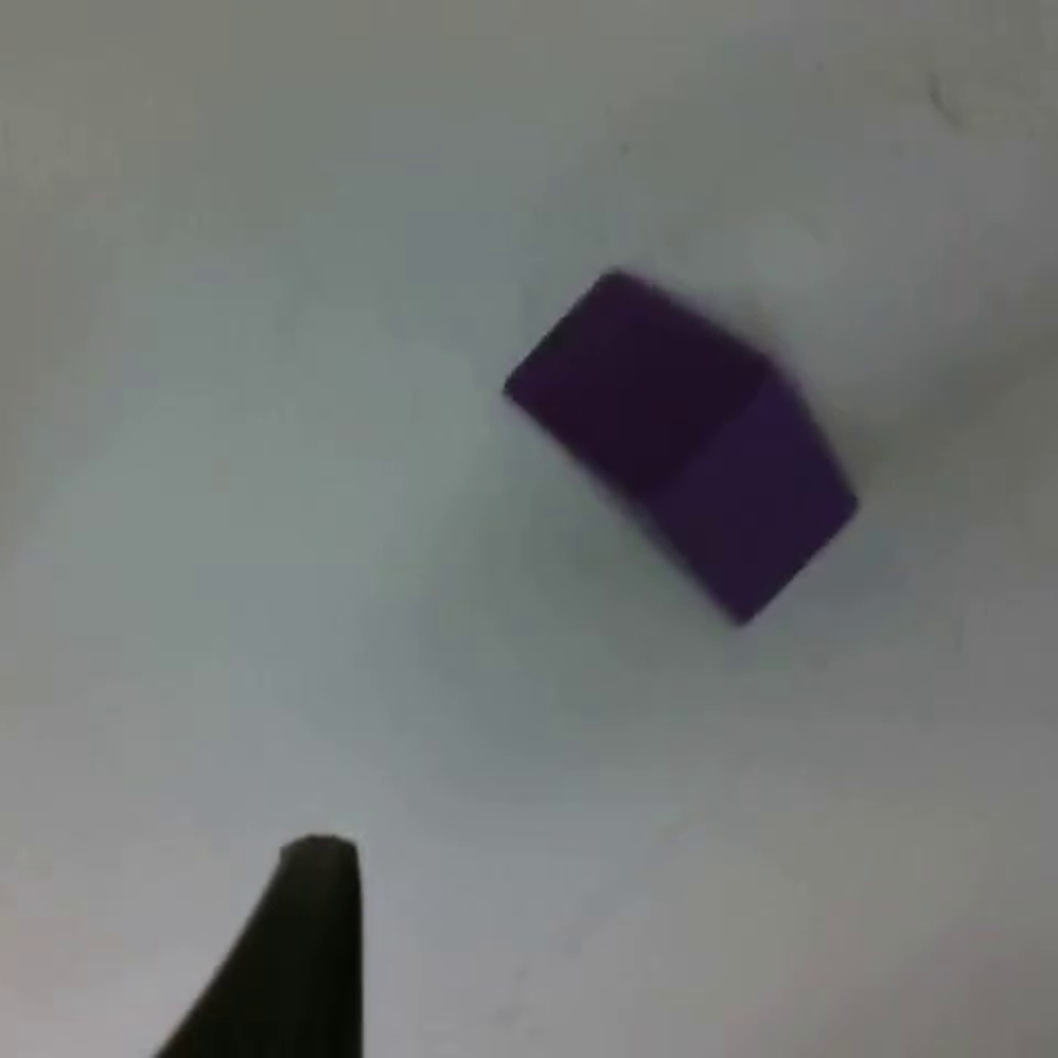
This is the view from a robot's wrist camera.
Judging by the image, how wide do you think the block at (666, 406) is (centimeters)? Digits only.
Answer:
3.3
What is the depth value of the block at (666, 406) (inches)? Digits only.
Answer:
8.9
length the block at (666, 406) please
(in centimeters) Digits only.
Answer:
6.1
